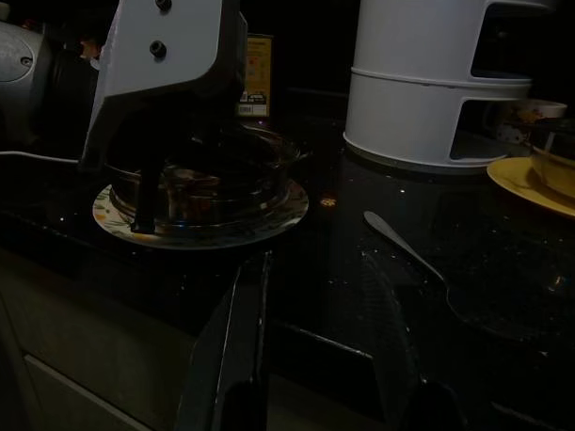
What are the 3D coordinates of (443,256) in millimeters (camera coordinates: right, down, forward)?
(123, 32, 298)

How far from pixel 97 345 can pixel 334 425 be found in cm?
27.1

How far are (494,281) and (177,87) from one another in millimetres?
248

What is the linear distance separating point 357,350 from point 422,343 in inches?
5.52

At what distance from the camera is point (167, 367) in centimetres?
34.8

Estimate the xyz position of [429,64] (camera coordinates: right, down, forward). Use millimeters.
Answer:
(168, -179, 441)

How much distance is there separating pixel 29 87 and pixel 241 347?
6.90 inches

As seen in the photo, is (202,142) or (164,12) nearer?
(164,12)

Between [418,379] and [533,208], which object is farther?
[533,208]

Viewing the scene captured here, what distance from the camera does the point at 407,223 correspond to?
13.73 inches

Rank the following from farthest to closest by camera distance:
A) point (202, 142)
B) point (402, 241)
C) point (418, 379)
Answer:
point (402, 241) → point (202, 142) → point (418, 379)

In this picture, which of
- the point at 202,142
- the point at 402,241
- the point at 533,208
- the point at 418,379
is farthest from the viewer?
the point at 533,208

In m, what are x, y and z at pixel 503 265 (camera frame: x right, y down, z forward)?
(0.166, 0.039, 0.291)

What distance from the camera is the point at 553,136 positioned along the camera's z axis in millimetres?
395

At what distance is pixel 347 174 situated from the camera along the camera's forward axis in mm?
464

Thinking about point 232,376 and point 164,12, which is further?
point 164,12

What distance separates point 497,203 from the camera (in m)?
0.403

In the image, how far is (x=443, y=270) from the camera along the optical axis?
278 millimetres

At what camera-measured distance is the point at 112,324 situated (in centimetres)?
36.6

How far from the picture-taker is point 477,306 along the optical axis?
0.795 feet

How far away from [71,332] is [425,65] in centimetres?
51.1

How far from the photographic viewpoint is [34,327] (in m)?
0.462

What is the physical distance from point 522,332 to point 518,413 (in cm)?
6.2
